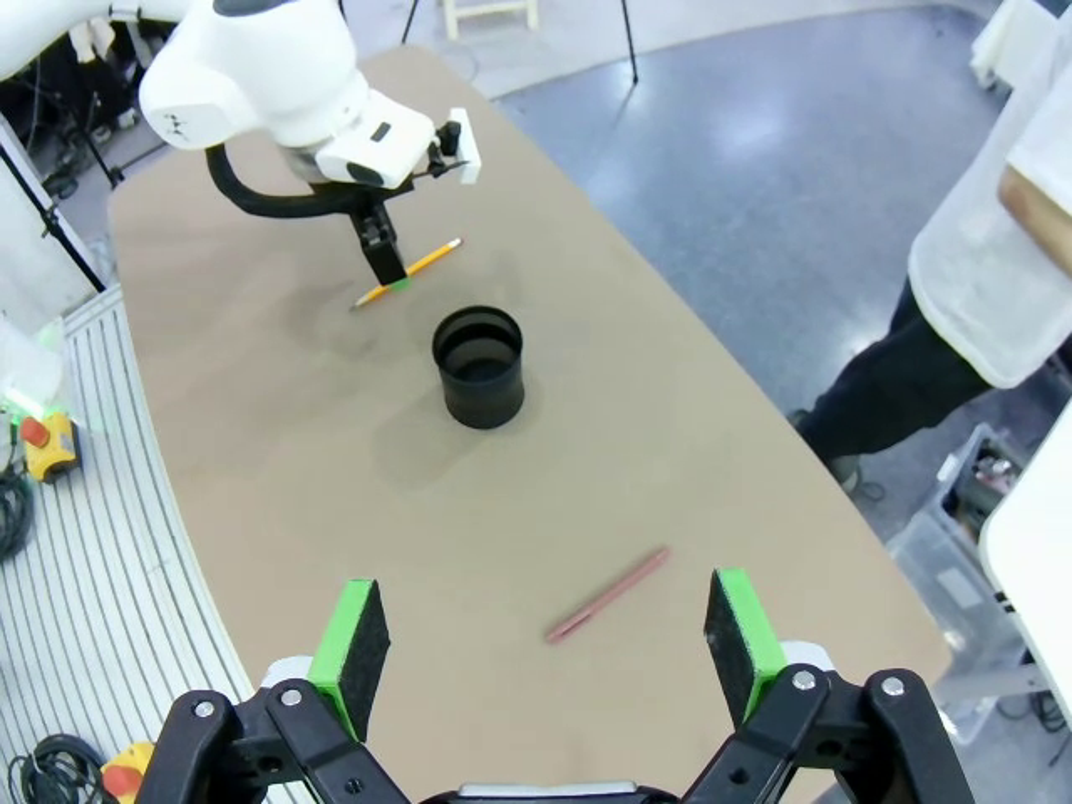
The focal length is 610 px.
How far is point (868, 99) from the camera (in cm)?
236.5
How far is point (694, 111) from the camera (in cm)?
223.5
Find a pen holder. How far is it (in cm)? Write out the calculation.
Position in the image: (478, 339)
Opposite edges: (476, 307), (480, 427)
Apparent span = √((480 - 476)² + (427 - 307)²) = 120 px
True span ≈ 11.8 cm
Depth = focal length · true span / apparent span = 610 · 11.8 / 120 = 60.0 cm
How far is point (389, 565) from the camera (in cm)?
55.0
